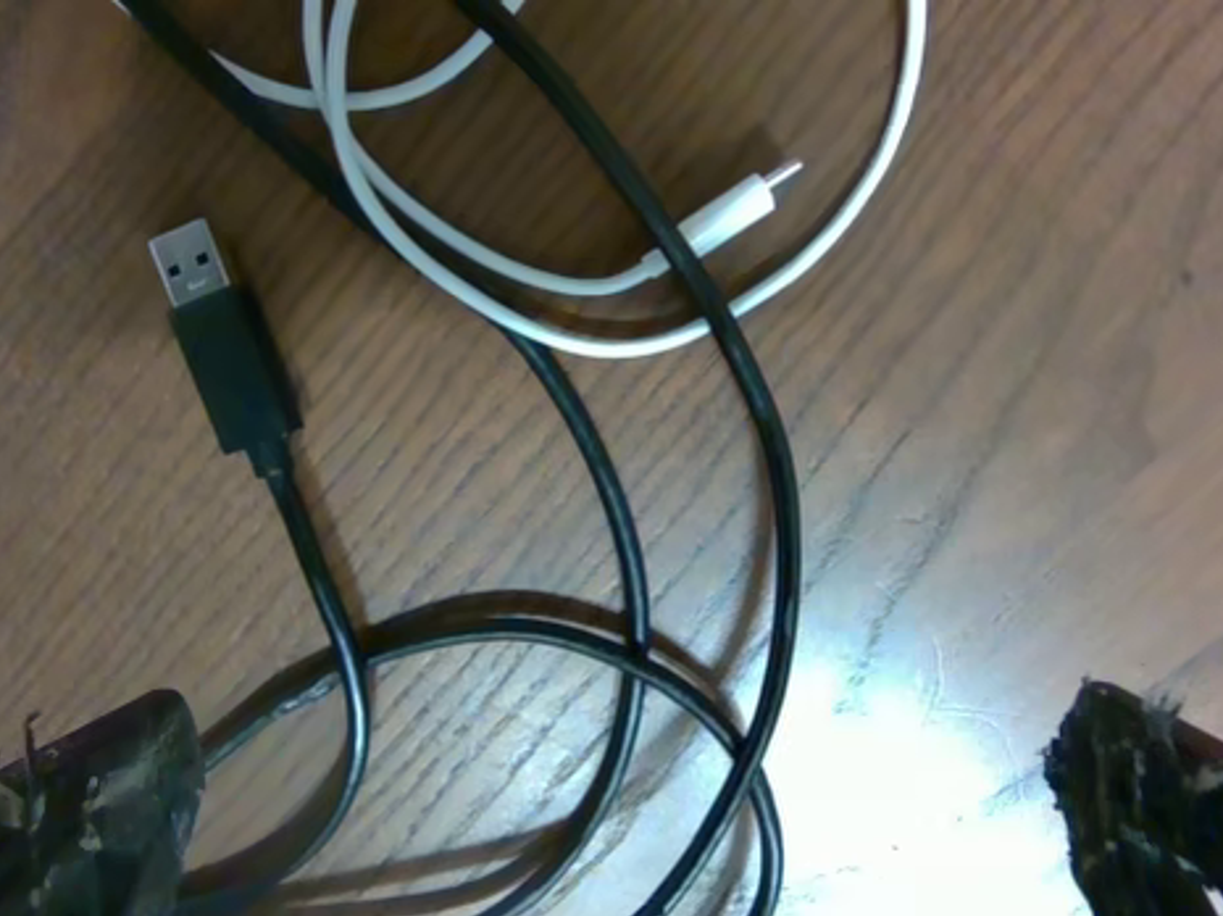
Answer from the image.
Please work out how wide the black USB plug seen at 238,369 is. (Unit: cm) 1.5 centimeters.
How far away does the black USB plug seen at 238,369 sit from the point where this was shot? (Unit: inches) 5.9 inches.
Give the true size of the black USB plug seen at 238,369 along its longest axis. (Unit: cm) 4.5 centimeters.
